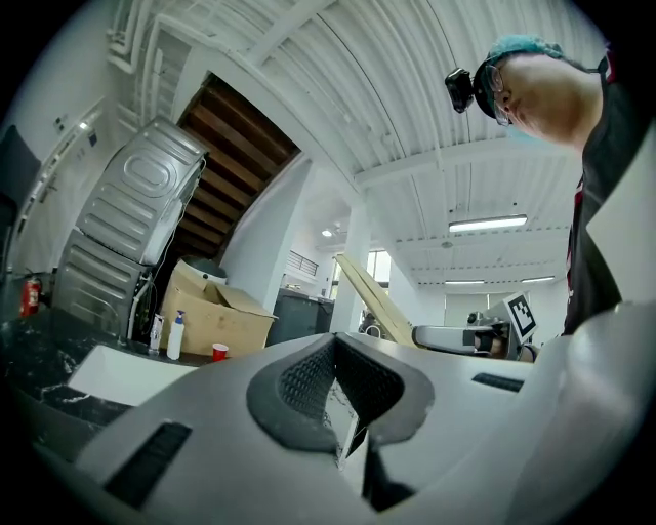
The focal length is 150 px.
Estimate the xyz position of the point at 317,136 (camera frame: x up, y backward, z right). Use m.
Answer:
(1.194, -1.254, -0.114)

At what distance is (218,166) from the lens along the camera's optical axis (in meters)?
1.40

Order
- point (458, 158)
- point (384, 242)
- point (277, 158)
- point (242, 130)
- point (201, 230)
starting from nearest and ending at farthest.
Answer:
point (458, 158) < point (242, 130) < point (277, 158) < point (201, 230) < point (384, 242)

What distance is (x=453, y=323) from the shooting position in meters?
4.69

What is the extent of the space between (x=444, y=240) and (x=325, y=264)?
454.0 cm

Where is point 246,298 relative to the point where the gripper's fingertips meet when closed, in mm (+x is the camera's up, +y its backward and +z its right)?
(-215, -881, -586)

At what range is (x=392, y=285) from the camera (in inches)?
251.01

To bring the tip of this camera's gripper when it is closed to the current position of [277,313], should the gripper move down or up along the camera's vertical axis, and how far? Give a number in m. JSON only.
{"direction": "down", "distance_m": 0.423}

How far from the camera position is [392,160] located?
5.159 feet

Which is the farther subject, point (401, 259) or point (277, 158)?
point (401, 259)

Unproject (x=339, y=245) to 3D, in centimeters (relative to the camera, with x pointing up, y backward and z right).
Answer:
(62.8, -637.6, 44.4)

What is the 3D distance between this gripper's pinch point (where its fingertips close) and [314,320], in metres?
1.61

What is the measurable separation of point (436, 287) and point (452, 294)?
0.76m

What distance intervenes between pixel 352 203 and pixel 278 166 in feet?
3.53

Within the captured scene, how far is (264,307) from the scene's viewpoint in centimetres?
104.8

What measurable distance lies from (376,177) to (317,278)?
513.6 centimetres

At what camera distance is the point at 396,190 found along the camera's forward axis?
2.00 meters

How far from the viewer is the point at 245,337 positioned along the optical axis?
28.19 inches

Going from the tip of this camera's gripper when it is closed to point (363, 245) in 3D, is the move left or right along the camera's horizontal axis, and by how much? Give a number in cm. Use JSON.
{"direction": "right", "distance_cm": 41.3}

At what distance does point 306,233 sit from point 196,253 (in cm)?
454.7

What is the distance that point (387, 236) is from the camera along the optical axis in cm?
291.2

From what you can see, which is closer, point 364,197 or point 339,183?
point 339,183

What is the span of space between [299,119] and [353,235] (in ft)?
4.59

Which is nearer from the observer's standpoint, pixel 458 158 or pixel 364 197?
pixel 458 158

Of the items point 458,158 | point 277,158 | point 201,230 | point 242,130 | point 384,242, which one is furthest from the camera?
point 384,242

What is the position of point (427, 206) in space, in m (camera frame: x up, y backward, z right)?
(0.842, -2.096, 1.537)

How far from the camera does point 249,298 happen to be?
3.348ft
